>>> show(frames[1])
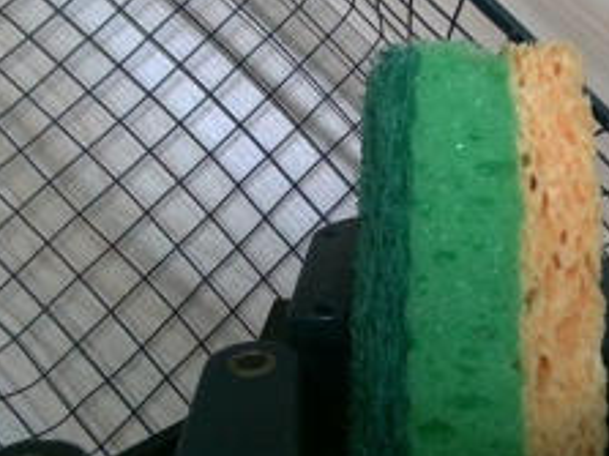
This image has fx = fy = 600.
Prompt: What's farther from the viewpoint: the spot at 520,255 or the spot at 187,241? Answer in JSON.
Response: {"estimate": "spot at 187,241"}

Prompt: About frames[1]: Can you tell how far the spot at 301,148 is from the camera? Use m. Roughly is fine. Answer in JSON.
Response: {"estimate_m": 0.18}

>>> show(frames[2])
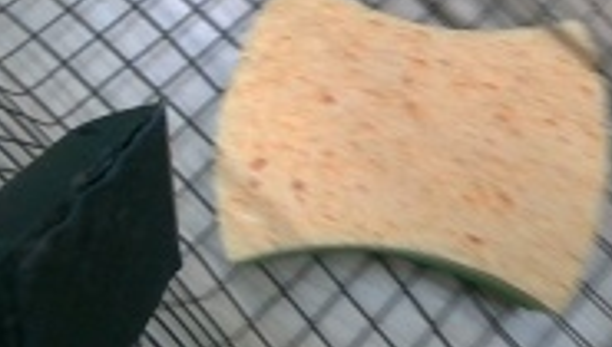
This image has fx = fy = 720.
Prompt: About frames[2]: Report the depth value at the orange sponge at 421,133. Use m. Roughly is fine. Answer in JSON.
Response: {"estimate_m": 0.18}

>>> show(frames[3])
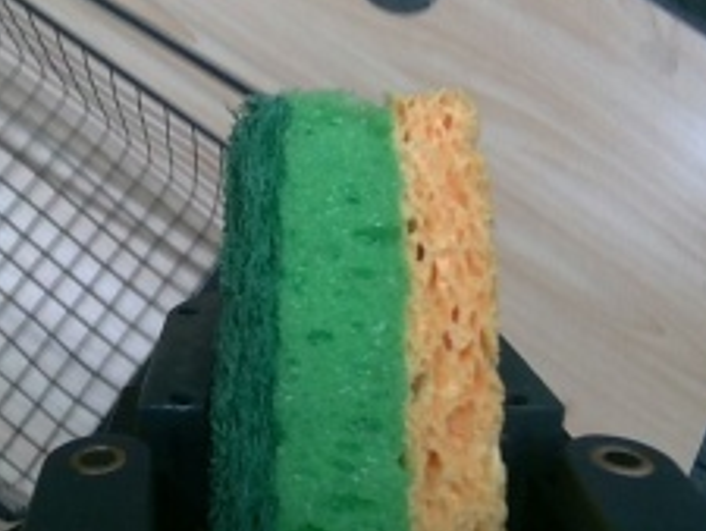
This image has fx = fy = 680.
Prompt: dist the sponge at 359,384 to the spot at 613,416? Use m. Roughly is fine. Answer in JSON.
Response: {"estimate_m": 0.30}

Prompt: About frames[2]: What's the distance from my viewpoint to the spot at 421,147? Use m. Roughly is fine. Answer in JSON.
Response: {"estimate_m": 0.18}

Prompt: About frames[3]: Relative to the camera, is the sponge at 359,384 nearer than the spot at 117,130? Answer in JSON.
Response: {"estimate": true}

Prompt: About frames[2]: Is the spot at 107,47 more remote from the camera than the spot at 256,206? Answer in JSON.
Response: {"estimate": true}

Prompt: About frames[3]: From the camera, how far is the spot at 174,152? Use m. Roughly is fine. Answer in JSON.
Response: {"estimate_m": 0.31}

